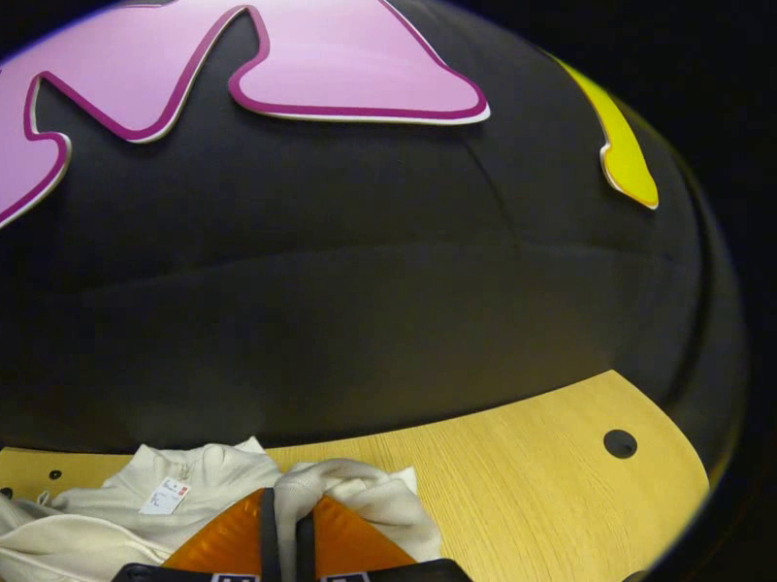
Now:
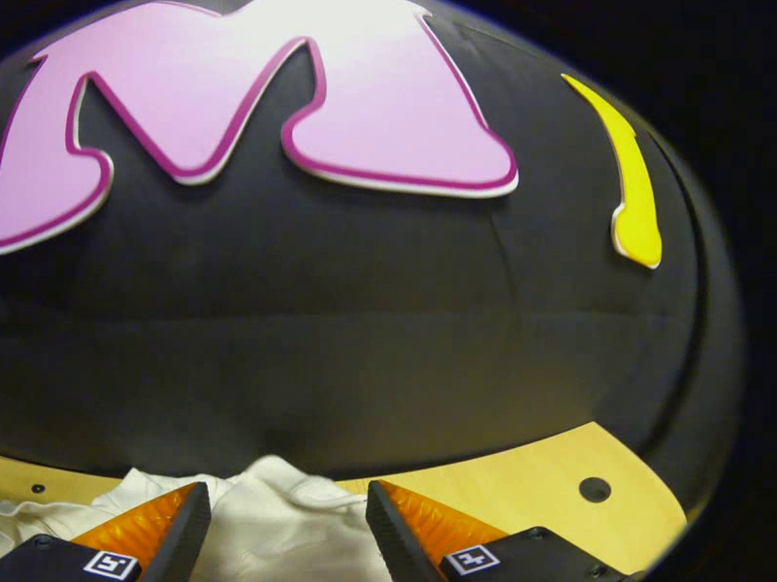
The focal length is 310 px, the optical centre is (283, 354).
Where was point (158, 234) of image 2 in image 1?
[124, 197]
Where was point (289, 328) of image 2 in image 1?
[271, 274]
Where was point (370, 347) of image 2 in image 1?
[361, 287]
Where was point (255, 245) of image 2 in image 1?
[221, 192]
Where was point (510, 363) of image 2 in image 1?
[518, 300]
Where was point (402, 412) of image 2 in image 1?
[408, 359]
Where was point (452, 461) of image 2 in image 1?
[470, 412]
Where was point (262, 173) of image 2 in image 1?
[216, 124]
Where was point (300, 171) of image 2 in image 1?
[253, 115]
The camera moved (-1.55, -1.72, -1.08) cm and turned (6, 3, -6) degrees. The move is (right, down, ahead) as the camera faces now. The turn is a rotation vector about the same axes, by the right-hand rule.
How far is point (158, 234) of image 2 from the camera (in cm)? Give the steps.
Same point in image 1: (124, 197)
Lens distortion: too large to triangulate
Estimated depth ~ 14.9 cm
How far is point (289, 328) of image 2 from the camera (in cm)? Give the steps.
Same point in image 1: (271, 274)
Lens distortion: too large to triangulate
Estimated depth ~ 19.0 cm
